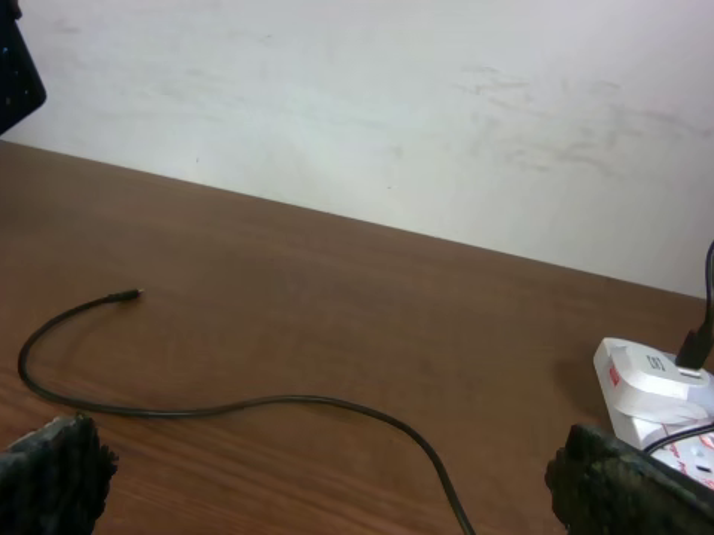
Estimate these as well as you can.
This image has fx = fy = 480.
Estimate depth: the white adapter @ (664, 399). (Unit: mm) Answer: Estimated at 321 millimetres.
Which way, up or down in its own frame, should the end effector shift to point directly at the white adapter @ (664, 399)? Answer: Go down.
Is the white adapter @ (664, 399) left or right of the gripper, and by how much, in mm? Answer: Should be 220 millimetres right.
